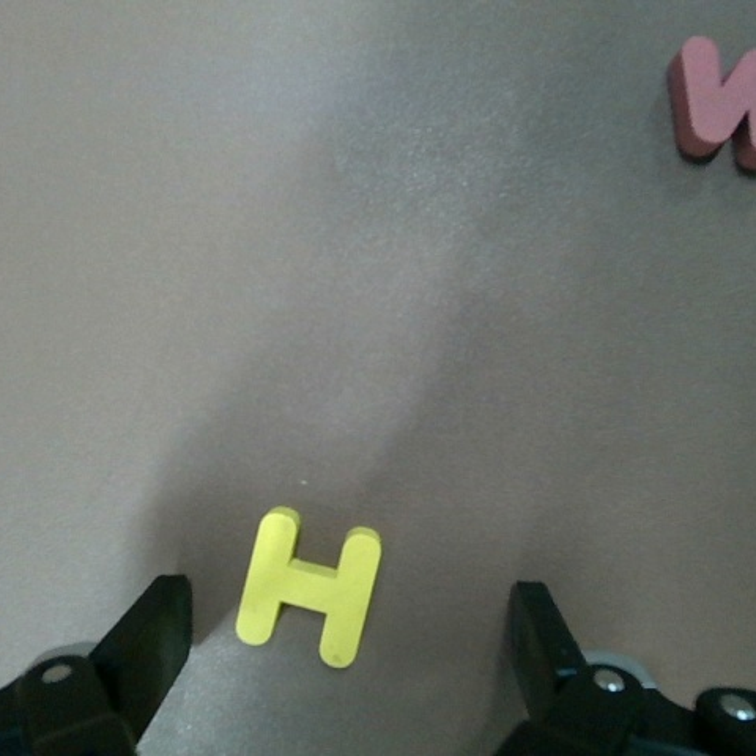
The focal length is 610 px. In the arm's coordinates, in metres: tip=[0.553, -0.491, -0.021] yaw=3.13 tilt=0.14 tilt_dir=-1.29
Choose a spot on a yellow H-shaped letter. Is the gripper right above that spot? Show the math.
Yellow H-shaped letter: pixel (281, 578)
Spot straight below the gripper: (350, 615)
Gap right in the image ≈ -0.013 m
Gap up in the image ≈ 0.016 m
Image right, in the arm's axes = (cos(yaw), sin(yaw)) = (cos(3.13), sin(3.13)) = (-1.000, 0.012)
Image up, in the arm's axes = (-sin(yaw), cos(yaw)) = (-0.012, -1.000)
Move = gap right * image right + gap up * image up = -0.013 * (-1.000, 0.012) + 0.016 * (-0.012, -1.000) = (0.013, -0.016) m
Goal = tip + move = (0.553, -0.491) + (0.013, -0.016) = (0.566, -0.507) m
Length of the move = sqrt(0.013^2 + (-0.016)^2) = 0.021 m
Lined up (within 0.02 m)? 0.021 >= 0.02, so no
